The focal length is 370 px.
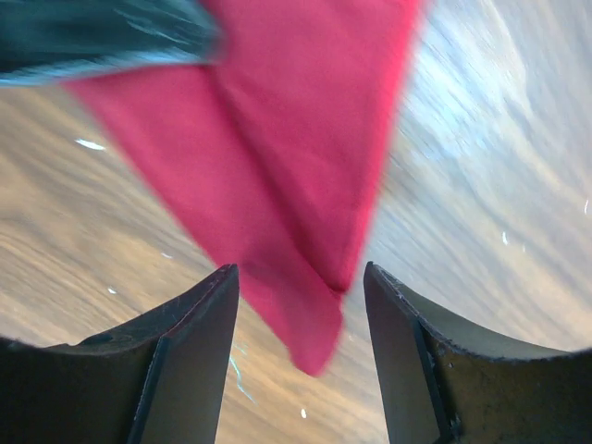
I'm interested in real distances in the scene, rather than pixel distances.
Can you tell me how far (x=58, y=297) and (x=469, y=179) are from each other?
0.24 meters

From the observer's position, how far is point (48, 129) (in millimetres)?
173

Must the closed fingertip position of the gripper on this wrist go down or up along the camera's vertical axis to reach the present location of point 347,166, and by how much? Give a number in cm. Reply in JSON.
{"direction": "up", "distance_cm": 4.6}

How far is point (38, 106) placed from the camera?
169mm

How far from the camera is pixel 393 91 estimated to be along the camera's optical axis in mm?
153

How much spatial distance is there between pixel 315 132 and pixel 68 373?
136 millimetres

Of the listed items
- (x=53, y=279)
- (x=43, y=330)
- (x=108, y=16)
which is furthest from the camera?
(x=43, y=330)

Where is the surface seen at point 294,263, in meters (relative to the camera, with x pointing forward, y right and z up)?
(0.195, -0.005, -0.019)

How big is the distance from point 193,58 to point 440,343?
0.13 meters

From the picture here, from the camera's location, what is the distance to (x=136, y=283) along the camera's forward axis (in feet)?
0.70

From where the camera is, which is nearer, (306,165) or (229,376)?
(306,165)

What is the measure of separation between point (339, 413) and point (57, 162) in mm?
230

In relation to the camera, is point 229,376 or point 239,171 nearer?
point 239,171

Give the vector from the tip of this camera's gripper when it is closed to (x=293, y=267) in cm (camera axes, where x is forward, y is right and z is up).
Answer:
(4.7, -0.4, -0.4)

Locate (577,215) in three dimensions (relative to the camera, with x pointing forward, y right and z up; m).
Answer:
(0.172, 0.131, 0.006)

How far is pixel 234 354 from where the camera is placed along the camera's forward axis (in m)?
0.23

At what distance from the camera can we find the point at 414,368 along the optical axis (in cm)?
8.3

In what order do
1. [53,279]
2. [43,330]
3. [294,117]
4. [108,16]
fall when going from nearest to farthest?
[108,16]
[294,117]
[53,279]
[43,330]

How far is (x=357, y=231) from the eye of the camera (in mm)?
184

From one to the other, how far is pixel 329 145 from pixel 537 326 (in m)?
0.16

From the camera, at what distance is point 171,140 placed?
0.555 ft

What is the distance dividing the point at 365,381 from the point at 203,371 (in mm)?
161

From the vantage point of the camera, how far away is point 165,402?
7.3 centimetres

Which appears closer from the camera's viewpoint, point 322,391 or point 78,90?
point 78,90

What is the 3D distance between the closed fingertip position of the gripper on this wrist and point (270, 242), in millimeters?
45

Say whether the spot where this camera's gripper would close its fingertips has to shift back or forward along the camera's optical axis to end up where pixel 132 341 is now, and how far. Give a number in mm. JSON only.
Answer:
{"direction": "back", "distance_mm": 77}

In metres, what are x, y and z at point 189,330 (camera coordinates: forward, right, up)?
(0.088, -0.028, -0.025)
